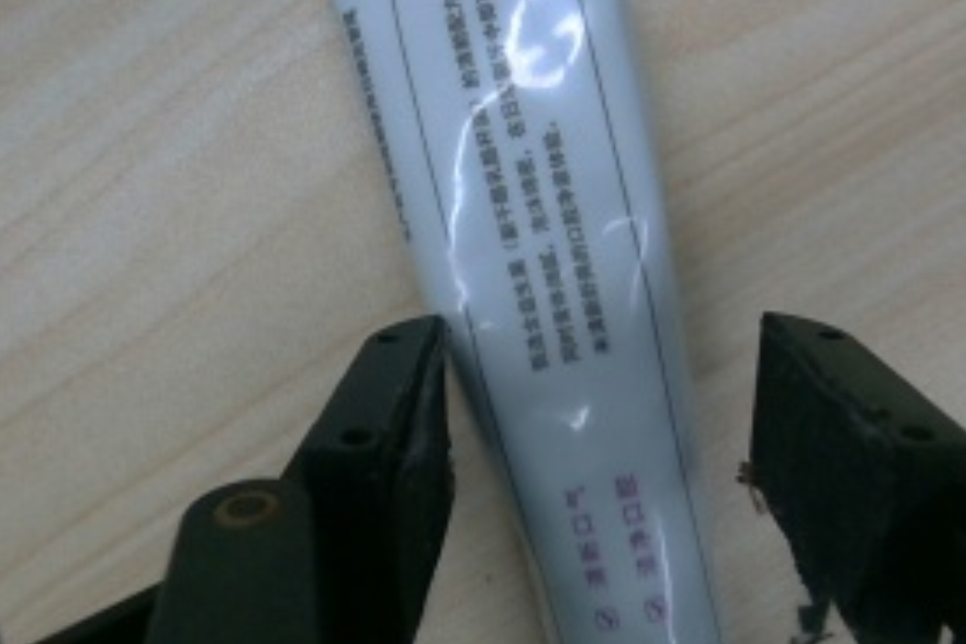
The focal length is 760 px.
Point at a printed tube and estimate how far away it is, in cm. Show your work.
Pixel: (554, 229)
Endpoints: (448, 340), (673, 274)
Size in the image = sqrt((673 - 448)**2 + (340 - 274)**2) = 234 px
Physical size ~ 3.2 cm
Distance from the camera = focal length * physical size / size in the image = 760 * 3.2 / 234 = 10.4 cm
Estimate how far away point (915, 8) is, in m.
0.116
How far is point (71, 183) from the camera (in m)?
0.117
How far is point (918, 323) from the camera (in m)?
0.125
